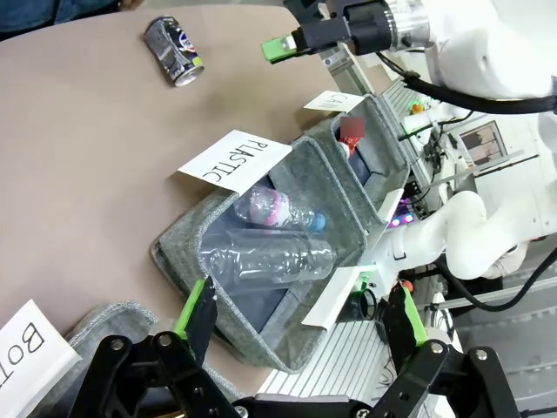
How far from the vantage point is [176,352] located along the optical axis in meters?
0.088

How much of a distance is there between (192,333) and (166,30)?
1.490ft

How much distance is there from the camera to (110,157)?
348mm

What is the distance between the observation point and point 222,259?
419 millimetres

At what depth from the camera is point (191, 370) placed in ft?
0.262

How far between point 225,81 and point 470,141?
2.302 m

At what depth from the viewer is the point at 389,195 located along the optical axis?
0.688m

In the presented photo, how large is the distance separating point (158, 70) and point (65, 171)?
21.9cm

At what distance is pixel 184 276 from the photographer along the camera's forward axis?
0.331m

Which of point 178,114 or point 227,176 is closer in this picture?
point 227,176

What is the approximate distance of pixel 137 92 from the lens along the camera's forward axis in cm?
39.4

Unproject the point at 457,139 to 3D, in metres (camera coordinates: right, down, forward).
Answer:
(1.423, -0.588, 2.189)

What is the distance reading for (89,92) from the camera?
340mm

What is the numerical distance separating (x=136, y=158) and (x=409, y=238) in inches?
26.05

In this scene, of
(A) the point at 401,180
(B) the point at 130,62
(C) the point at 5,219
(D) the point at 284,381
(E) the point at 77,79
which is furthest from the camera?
(A) the point at 401,180

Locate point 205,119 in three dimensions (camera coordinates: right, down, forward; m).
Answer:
(-0.114, -0.147, 0.471)

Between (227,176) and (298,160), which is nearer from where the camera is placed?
(227,176)

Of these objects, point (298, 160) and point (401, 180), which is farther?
point (401, 180)

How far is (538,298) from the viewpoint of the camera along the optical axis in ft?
7.159

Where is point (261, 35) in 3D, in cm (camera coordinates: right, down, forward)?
(-3.9, -40.6, 64.0)

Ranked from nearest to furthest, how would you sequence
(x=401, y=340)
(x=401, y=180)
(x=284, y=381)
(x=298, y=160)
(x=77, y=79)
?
1. (x=401, y=340)
2. (x=77, y=79)
3. (x=298, y=160)
4. (x=284, y=381)
5. (x=401, y=180)

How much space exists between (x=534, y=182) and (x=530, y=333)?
138.1 cm
